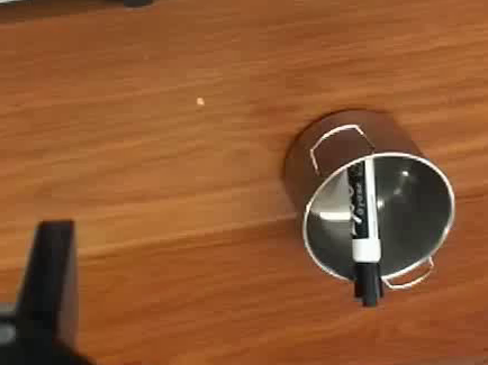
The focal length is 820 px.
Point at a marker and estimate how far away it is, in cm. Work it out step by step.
Position in the image: (362, 173)
Opposite edges: (360, 162), (370, 306)
Apparent size = sqrt((370 - 360)^2 + (306 - 162)^2) = 144 px
Actual size ≈ 9.5 cm
Depth = focal length * actual size / apparent size = 820 * 9.5 / 144 = 54.1 cm
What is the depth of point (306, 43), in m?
0.54
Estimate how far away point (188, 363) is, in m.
0.67
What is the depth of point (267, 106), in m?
0.56
